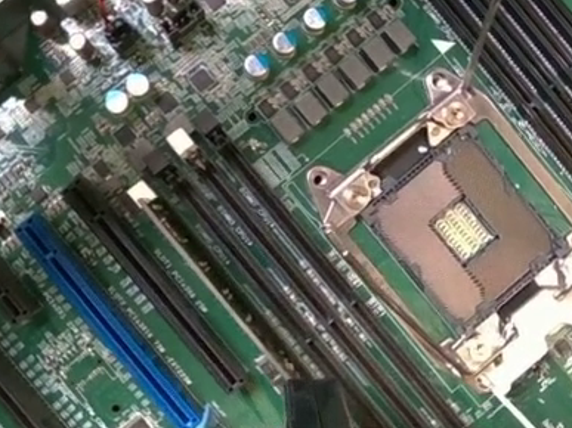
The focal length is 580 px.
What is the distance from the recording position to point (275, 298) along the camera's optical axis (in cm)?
20.3

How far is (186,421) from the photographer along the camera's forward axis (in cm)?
19.7

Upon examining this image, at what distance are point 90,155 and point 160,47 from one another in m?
0.045

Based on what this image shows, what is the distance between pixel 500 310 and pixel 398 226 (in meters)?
0.048

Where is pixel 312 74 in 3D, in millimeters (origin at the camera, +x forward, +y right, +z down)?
(206, 9, -50)

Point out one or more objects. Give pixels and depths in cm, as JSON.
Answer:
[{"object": "open CPU socket", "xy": [457, 230], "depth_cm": 21.2}]

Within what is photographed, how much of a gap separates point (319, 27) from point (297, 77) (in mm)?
19

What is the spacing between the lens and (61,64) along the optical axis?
0.201 m

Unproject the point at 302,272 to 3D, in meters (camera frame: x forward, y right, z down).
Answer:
(0.208, 0.006, 0.020)

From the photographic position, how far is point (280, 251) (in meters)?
0.204

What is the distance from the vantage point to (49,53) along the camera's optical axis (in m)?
0.200

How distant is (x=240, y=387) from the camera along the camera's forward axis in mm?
208

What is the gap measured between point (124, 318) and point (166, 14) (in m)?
0.108

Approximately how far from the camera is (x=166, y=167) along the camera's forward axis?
0.187m

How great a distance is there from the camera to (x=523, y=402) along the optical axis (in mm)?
217
